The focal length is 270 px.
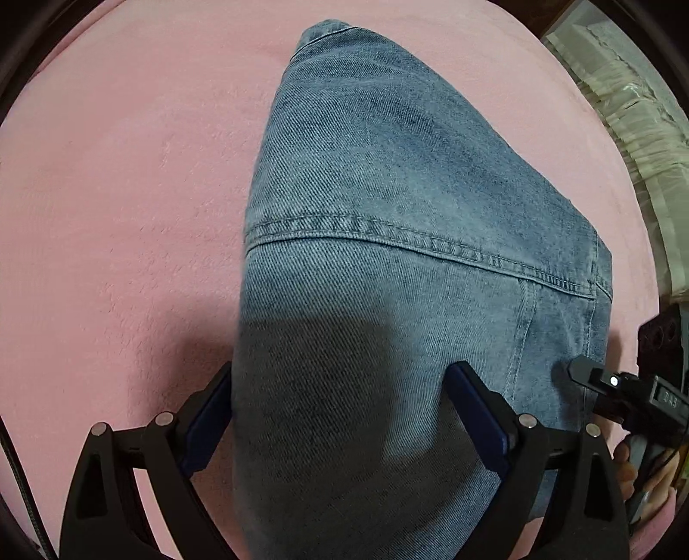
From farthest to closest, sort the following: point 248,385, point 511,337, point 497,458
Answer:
1. point 511,337
2. point 248,385
3. point 497,458

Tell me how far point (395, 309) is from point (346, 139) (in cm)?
7.3

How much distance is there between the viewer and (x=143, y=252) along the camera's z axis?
10.2cm

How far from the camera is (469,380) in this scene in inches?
3.60

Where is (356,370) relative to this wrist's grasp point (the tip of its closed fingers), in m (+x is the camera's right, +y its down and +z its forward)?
(0.005, -0.008, -0.040)

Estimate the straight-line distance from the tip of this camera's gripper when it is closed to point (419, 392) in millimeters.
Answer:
44

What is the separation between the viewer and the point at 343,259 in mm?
91

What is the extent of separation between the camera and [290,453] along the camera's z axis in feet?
0.26

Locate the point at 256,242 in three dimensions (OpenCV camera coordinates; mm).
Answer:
(-31, -18, 91)

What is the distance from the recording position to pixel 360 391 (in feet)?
0.30

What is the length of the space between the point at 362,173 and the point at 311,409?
90 millimetres

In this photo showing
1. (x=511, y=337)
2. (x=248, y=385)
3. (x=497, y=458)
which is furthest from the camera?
(x=511, y=337)

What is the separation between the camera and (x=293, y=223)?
0.09m

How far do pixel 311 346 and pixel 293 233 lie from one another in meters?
0.04

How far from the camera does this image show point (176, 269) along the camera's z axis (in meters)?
0.11

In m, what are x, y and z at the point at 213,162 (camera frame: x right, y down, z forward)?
(-0.068, -0.069, 0.116)

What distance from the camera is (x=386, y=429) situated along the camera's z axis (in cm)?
9.4

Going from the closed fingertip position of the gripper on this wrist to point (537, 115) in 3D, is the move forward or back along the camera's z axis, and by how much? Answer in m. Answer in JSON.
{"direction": "forward", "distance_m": 0.050}

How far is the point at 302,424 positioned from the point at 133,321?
0.303ft

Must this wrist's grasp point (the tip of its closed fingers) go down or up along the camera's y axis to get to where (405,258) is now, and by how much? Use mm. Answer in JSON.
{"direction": "up", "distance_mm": 48}

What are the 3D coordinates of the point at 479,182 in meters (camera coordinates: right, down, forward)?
(0.081, -0.065, 0.133)

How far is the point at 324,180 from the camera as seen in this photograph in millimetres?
93

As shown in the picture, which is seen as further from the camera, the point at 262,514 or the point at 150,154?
the point at 150,154

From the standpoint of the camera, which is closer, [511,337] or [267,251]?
[267,251]

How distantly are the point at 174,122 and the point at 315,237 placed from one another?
12.4 cm

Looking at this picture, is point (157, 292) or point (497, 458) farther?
point (157, 292)

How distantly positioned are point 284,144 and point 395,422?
122 millimetres
